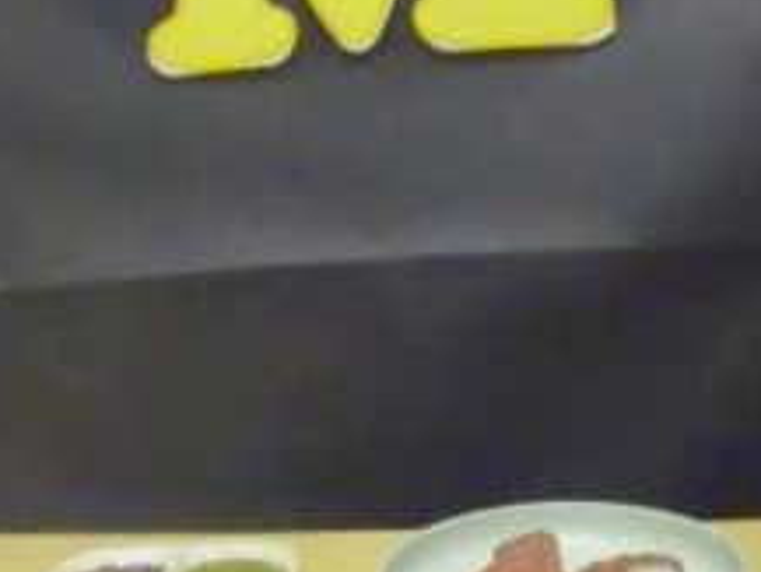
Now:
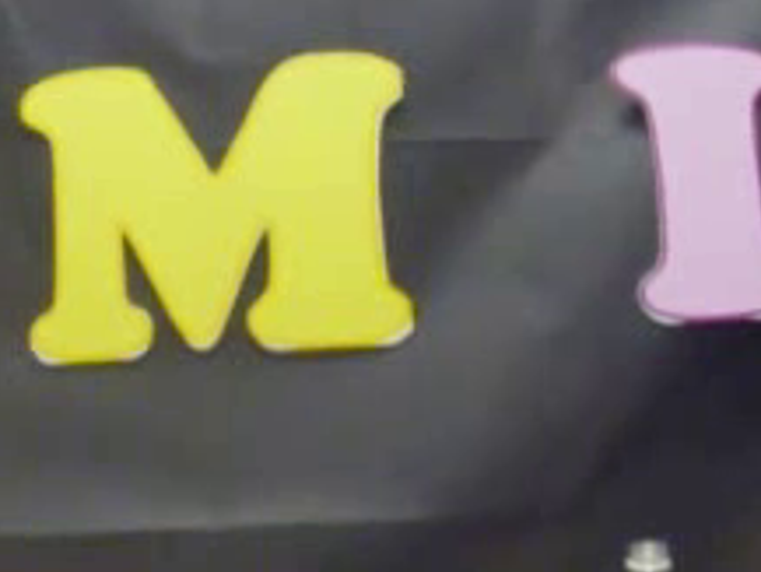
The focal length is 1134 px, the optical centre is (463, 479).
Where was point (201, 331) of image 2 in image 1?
[357, 31]
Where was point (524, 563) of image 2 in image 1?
[756, 310]
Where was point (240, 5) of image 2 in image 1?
out of view
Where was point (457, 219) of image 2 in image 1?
out of view
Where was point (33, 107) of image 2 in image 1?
out of view
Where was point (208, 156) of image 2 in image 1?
out of view
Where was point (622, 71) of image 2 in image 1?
out of view
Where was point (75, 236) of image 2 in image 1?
out of view
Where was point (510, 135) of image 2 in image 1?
out of view
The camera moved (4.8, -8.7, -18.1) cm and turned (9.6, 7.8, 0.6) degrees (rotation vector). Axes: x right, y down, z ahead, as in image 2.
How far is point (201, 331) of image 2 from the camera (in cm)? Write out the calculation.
Same point in image 1: (357, 31)
Lens distortion: too large to triangulate
Estimated depth ≈ 96.1 cm
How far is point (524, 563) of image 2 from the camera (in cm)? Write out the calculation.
Same point in image 1: (756, 310)
Lens distortion: too large to triangulate
Estimated depth ≈ 101.0 cm
